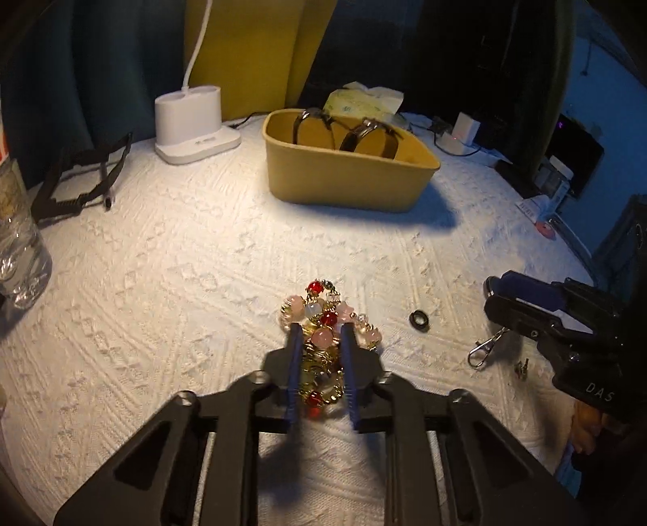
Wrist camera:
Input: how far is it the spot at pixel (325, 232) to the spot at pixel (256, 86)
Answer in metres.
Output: 0.301
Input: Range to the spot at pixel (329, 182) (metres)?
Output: 0.193
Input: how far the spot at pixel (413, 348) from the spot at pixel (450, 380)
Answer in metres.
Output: 0.033
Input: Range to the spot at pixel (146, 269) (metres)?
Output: 0.140
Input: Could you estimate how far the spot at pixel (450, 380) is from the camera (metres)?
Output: 0.127
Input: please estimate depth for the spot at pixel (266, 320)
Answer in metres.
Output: 0.136
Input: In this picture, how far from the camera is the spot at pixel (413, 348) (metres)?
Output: 0.139
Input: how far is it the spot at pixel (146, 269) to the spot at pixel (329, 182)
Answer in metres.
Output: 0.153
